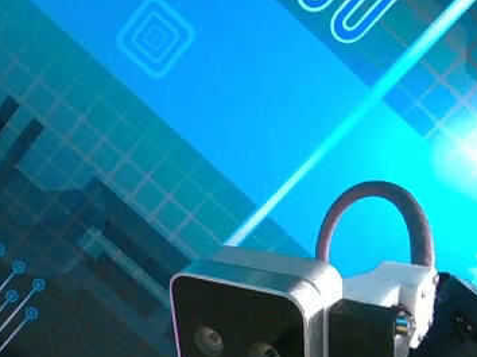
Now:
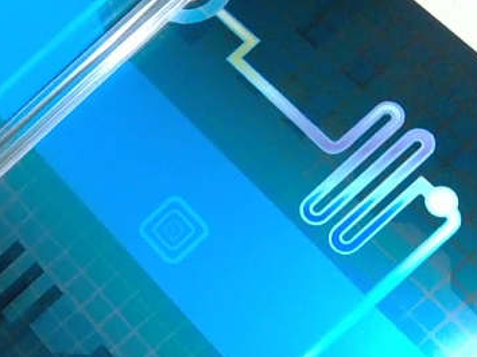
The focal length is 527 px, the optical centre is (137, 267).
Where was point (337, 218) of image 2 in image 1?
[340, 0]
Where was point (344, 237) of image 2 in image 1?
[348, 22]
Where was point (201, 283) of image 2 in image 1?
[192, 96]
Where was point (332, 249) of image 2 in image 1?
[334, 39]
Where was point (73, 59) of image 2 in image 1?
out of view
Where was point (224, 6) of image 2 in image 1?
out of view
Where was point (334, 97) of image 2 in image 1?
out of view
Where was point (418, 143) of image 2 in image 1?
out of view
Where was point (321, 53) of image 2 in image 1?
out of view
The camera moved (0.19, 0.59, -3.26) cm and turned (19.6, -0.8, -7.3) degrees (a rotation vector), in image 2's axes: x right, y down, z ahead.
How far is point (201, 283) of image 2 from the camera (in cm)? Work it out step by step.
In image 1: (192, 96)
Lens distortion: small
Without the rotation = (192, 96) rotated by (-19.6, 0.8, 7.3) degrees = (206, 290)
Shift in y = 290 - 283 = 7 px, too small to triangulate
Depth by eye: about 71.1 cm
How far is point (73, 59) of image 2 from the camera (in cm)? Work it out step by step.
In image 1: out of view, so can't triangulate
Depth by eye: about 74.6 cm
